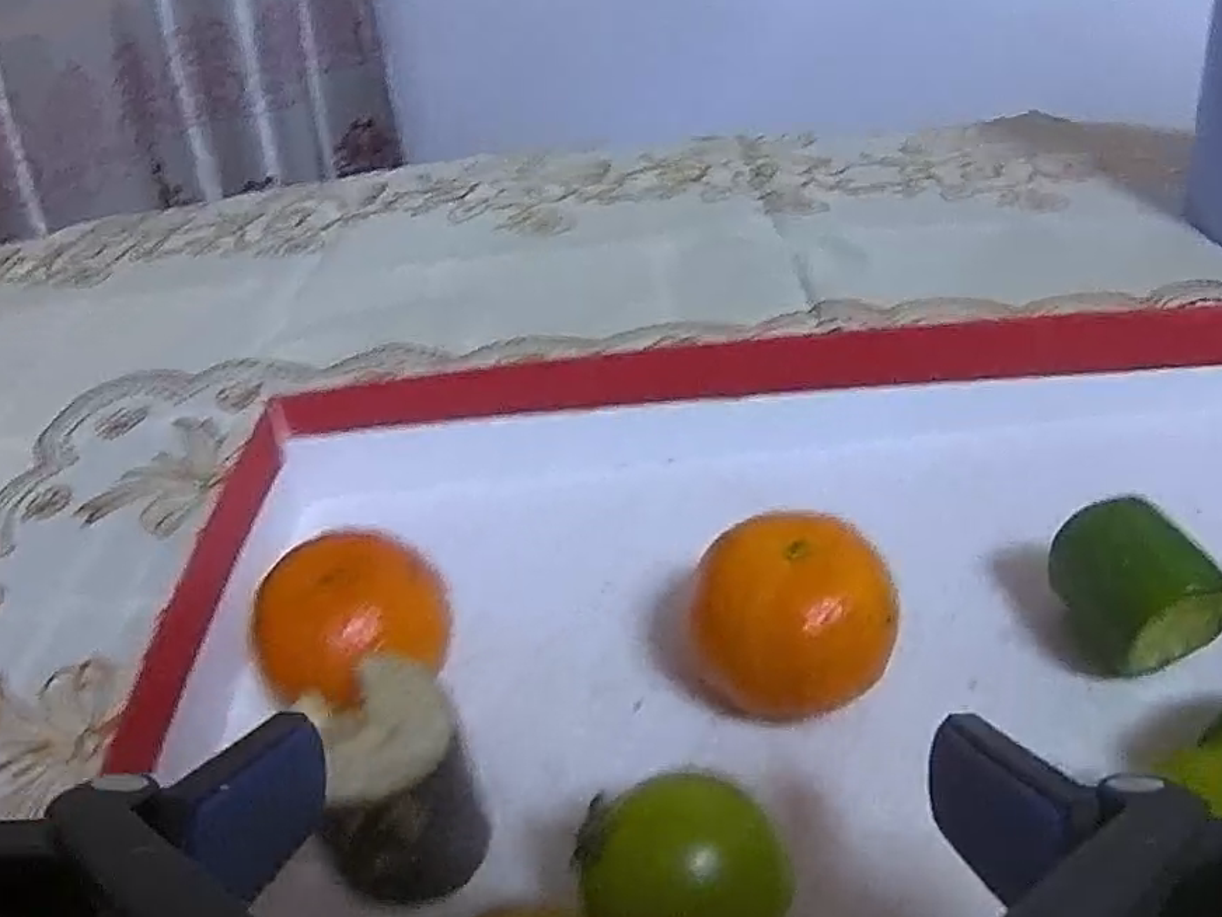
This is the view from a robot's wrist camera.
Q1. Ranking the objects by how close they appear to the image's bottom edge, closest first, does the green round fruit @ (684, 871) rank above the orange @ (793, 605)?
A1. yes

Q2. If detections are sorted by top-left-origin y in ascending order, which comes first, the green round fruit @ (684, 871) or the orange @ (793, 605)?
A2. the orange

